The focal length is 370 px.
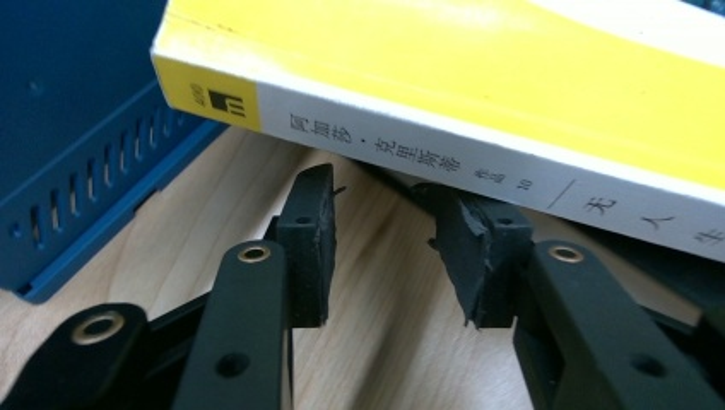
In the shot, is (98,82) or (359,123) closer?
(359,123)

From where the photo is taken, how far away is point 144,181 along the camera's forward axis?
129 millimetres

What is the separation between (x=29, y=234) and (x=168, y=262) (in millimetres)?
36

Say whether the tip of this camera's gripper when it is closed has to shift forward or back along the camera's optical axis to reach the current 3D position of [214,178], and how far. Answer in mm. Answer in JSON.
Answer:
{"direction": "forward", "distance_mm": 25}

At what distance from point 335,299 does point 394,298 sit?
0.018 meters

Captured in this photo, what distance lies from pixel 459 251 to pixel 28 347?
12.4 centimetres

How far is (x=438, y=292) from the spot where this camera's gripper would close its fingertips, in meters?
0.026

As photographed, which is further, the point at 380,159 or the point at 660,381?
the point at 380,159

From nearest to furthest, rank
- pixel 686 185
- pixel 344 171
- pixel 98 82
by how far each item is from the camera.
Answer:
pixel 686 185
pixel 98 82
pixel 344 171

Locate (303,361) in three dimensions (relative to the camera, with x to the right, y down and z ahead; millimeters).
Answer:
(-16, 45, 106)

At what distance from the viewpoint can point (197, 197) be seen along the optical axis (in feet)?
0.436

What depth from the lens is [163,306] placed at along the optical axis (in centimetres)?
11.3

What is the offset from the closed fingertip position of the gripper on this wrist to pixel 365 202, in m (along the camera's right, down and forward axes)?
(-0.009, -0.007, 0.021)

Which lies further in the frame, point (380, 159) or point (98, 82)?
point (98, 82)

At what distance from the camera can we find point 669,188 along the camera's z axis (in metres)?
0.068

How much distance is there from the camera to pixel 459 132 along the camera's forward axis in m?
0.066

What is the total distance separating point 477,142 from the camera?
0.067 m

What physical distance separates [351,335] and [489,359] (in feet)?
0.135

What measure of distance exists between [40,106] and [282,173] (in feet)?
0.232

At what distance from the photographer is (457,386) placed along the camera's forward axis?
0.104m

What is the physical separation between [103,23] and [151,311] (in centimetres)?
8.2

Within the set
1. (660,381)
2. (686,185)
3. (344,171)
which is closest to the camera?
(660,381)

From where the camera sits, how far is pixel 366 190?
0.136 metres

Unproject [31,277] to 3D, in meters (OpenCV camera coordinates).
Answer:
(-0.098, 0.022, 0.110)

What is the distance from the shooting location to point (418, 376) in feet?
0.344

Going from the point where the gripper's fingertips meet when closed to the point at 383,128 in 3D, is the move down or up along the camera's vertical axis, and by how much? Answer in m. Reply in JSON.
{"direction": "up", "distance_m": 0.021}

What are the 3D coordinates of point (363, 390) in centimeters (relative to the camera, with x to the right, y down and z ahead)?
(0.1, 5.2, 10.3)
